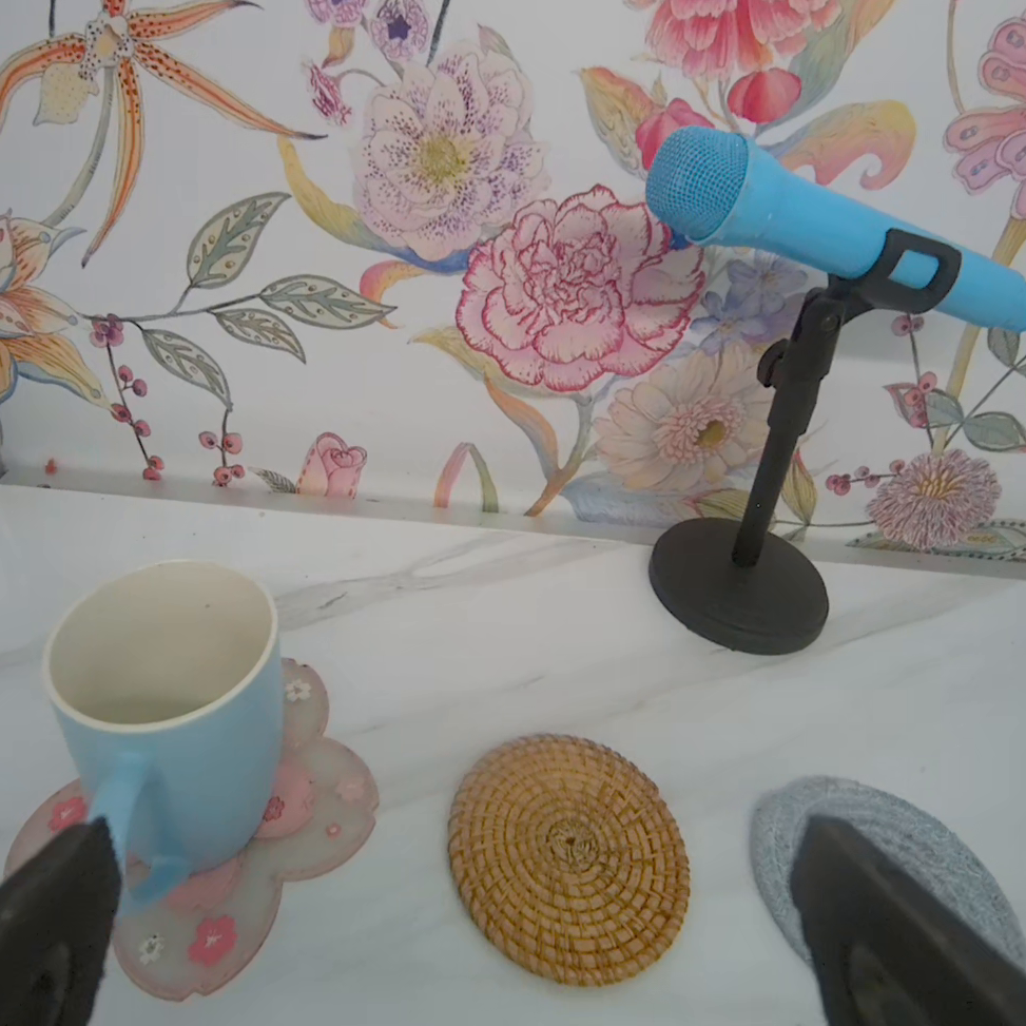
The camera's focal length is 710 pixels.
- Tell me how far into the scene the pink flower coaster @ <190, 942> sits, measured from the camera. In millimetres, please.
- About 281 mm.
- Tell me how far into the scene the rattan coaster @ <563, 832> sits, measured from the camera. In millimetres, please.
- About 325 mm.
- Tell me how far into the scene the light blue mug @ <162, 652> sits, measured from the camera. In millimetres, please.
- About 310 mm.
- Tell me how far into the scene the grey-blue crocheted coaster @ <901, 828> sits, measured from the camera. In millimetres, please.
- About 337 mm.
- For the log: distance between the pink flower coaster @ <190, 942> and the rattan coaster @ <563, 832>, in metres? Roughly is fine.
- About 0.16 m.
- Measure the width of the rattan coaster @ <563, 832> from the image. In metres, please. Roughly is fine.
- About 0.10 m.
